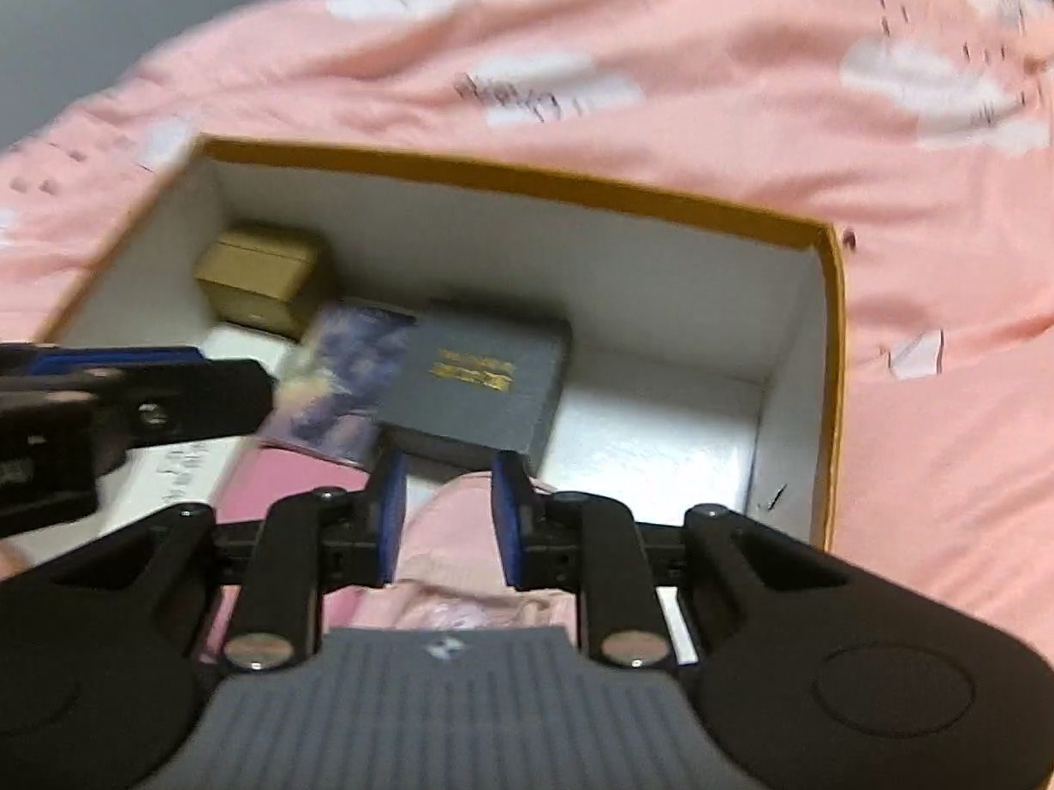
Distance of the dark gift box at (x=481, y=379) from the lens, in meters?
0.291

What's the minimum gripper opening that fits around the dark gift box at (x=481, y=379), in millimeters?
73

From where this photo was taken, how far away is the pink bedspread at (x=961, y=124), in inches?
16.3

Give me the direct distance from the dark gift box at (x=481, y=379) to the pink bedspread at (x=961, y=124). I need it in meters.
0.495

